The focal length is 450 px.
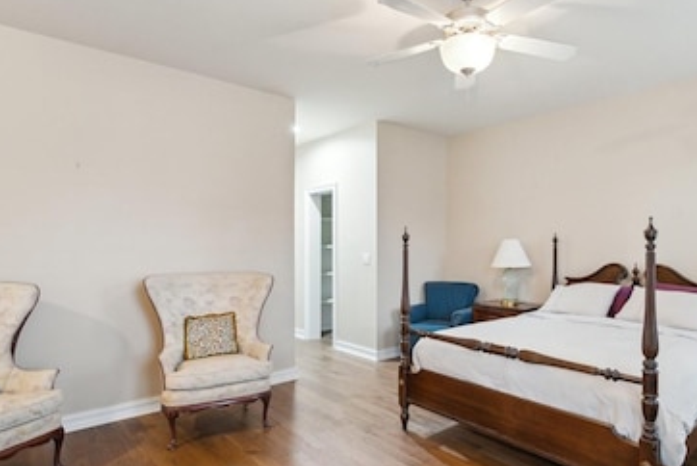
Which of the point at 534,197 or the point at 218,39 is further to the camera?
the point at 534,197

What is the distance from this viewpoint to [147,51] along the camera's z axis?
371 cm

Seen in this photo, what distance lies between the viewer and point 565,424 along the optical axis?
218 centimetres

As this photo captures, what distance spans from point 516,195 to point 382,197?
5.04ft

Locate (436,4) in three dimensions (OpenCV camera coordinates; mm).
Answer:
(555, -1350, 2741)

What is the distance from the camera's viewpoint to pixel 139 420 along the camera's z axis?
12.0 ft

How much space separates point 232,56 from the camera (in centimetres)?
370

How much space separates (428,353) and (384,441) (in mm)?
664

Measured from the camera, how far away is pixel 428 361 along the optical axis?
3.05m

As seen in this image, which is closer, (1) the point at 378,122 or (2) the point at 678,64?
(2) the point at 678,64

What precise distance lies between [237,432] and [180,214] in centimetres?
182

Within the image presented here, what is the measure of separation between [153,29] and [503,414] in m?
3.37

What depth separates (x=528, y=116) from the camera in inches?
189

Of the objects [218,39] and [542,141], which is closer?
[218,39]

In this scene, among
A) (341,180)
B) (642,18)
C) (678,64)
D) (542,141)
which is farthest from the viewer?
(341,180)

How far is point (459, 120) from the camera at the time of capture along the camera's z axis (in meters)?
5.10

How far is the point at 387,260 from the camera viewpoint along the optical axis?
5307 mm

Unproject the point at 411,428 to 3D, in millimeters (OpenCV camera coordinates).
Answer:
(483, 1431, 3183)

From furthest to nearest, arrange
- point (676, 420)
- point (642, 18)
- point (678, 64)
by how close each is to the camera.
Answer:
point (678, 64) → point (642, 18) → point (676, 420)

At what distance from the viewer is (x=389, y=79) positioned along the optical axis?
394 cm

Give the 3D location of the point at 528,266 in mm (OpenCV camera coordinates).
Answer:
(1916, 359, 4492)

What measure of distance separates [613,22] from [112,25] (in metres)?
3.24

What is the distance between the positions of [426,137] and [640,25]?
3064 mm
